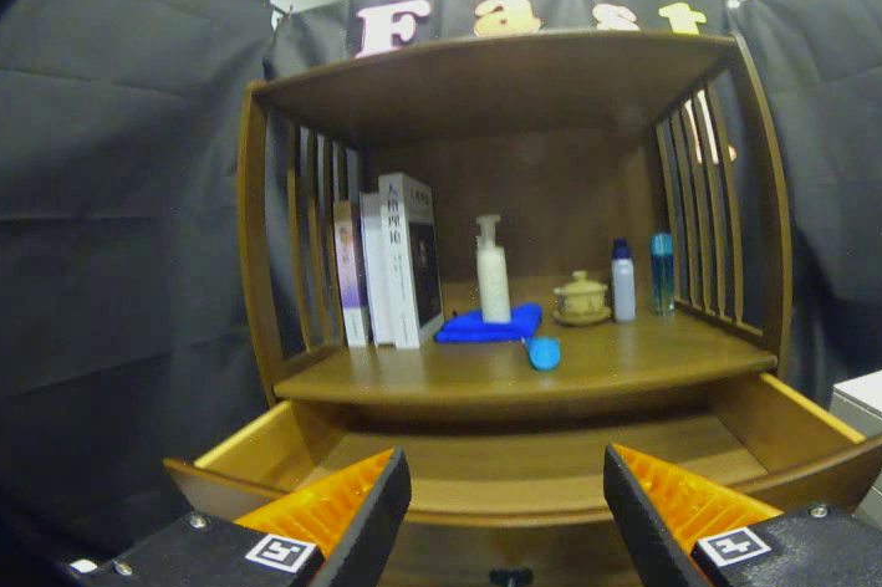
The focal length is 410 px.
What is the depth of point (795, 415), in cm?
25.6
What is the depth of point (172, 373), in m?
0.699
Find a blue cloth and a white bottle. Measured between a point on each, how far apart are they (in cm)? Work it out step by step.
Blue cloth: pixel (464, 330), depth: about 56.0 cm
White bottle: pixel (492, 255), depth: about 59.1 cm
Gap across the image: about 12.6 cm
Depth gap = 59.1 - 56.0 = 3.1 cm
Total distance = sqrt(gap across the image^2 + depth gap^2) = sqrt(12.6^2 + 3.1^2) = 13.0 cm
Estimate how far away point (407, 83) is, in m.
0.399
